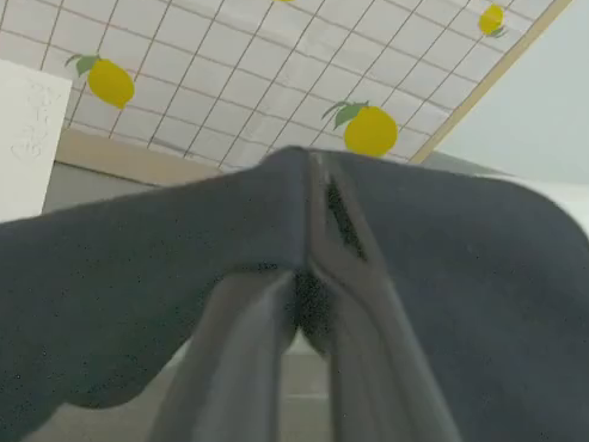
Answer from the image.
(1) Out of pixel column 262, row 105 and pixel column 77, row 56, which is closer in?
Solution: Pixel column 77, row 56.
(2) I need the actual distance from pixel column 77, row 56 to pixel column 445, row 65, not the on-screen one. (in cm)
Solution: 43.4 cm.
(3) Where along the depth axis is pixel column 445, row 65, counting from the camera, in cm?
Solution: 70.6 cm.
